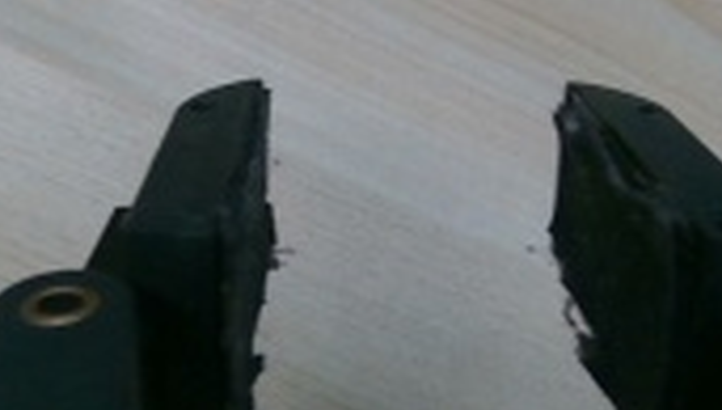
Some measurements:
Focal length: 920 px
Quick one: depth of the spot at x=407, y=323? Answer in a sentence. It's about 0.148 m away.
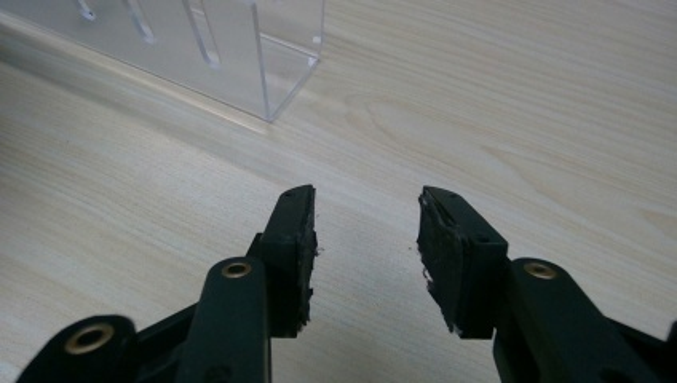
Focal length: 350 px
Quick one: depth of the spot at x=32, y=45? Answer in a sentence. It's about 0.207 m away.
